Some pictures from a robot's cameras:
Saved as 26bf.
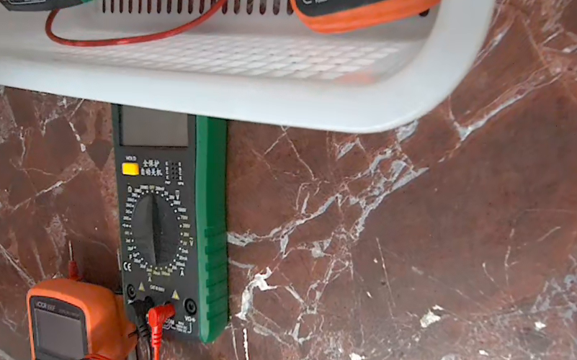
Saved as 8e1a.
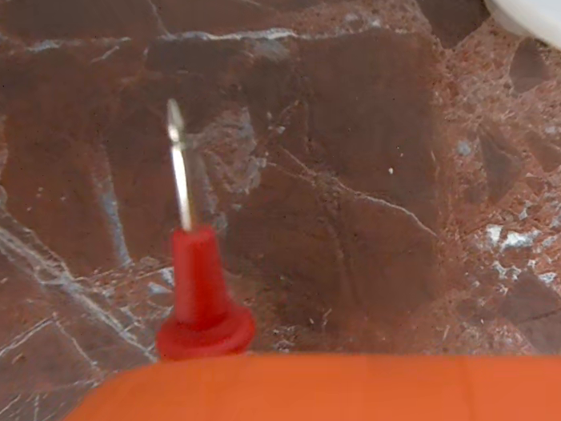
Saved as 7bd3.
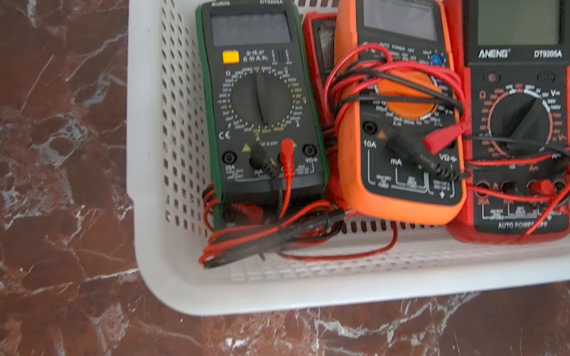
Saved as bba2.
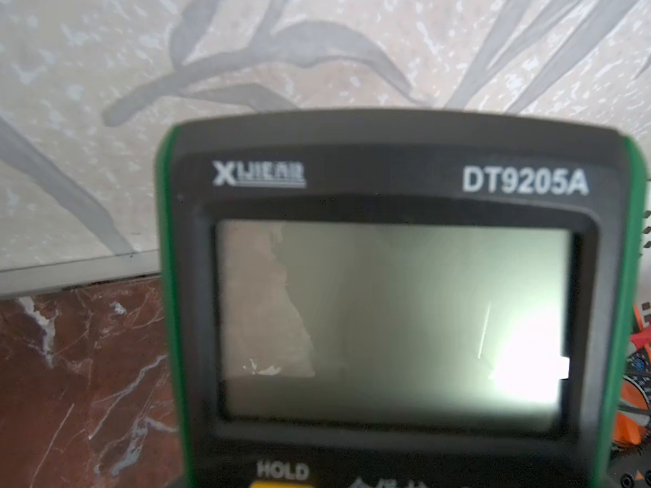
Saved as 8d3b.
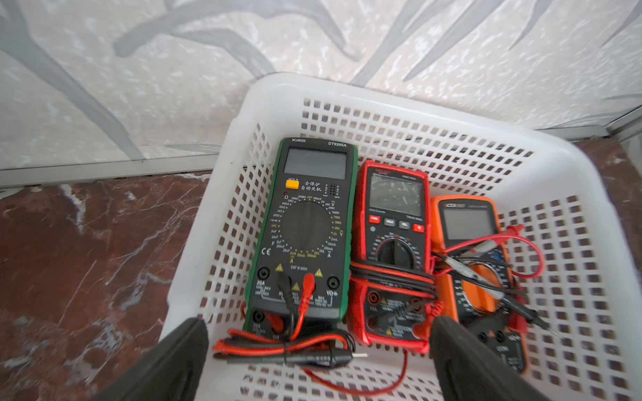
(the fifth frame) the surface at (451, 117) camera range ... 0.23 m
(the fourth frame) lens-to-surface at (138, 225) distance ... 0.35 m
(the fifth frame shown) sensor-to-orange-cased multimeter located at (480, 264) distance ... 0.25 m
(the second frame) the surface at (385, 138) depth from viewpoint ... 0.19 m
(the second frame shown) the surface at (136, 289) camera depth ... 0.19 m
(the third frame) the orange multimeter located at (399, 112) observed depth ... 0.21 m
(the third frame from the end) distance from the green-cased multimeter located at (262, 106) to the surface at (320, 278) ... 0.12 m
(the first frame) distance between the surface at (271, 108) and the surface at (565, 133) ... 0.14 m
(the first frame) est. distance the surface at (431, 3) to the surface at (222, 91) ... 0.10 m
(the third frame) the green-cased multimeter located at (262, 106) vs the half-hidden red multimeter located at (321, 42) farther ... The half-hidden red multimeter
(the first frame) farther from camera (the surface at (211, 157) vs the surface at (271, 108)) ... The surface at (211, 157)
